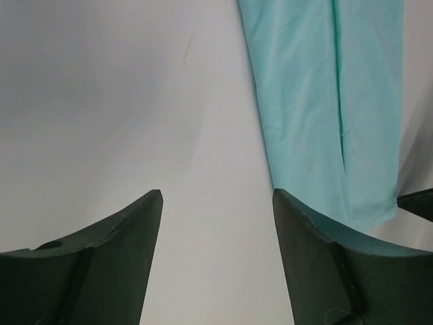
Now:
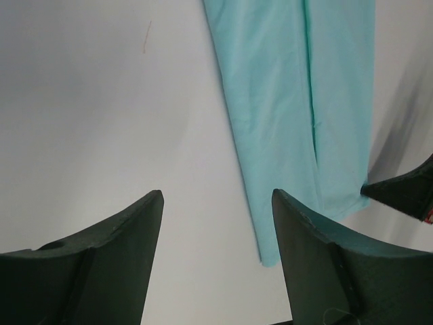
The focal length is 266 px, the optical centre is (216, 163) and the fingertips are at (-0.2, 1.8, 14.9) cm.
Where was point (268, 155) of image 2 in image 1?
[298, 162]
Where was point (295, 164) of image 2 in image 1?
[324, 172]
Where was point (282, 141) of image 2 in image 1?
[311, 148]
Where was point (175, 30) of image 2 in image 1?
[215, 41]
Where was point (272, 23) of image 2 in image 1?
[305, 33]
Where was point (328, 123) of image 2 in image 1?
[357, 132]
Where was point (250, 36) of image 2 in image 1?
[283, 46]
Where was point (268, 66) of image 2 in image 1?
[300, 74]
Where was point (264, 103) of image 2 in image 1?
[295, 111]
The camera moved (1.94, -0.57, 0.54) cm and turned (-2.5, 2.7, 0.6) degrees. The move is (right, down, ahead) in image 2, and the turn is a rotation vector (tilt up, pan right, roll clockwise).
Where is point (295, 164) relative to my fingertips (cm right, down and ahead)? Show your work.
In image 1: (324, 172)
Lens distortion: small
With the camera's turn undone = (324, 172) rotated by (2.5, -2.7, -0.6) degrees = (310, 159)
Parallax in x = 310 − 295 = 15 px
Pixels from centre = 310 − 216 = 94 px
Depth = (focal length × move right − pixels from centre × move ahead) ÷ parallax = (266 × 1.94 − 94 × 0.54) ÷ 15 = (516.04 − 50.76) ÷ 15 = 465.28 ÷ 15 = 31.0 cm
Right of the camera = (x − centre x) × depth ÷ focal length = (295 − 216) × 31.0 ÷ 266 = 9.2 cm
Down from the camera = (y − centre y) × depth ÷ focal length = (164 − 163) × 31.0 ÷ 266 = 0.1 cm
Offset = (right, down, depth) − fingertips = (9.2, 0.1, 31.0) − (-0.2, 1.8, 14.9) = (9.4, -1.7, 16.1) cm
Between the fingers? no
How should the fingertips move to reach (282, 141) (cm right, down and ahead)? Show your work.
In image 1: (311, 148)
Lens distortion: small, but the shift is too small to rely on once the turn is undone
Depth ≈ 29.1 cm
Right of the camera = (x − centre x) × depth ÷ focal length = (282 − 216) × 29.1 ÷ 266 = 7.2 cm
Down from the camera = (y − centre y) × depth ÷ focal length = (141 − 163) × 29.1 ÷ 266 = -2.4 cm
Offset = (right, down, depth) − fingertips = (7.2, -2.4, 29.1) − (-0.2, 1.8, 14.9) = (7.4, -4.2, 14.2) cm
Between the fingers? no
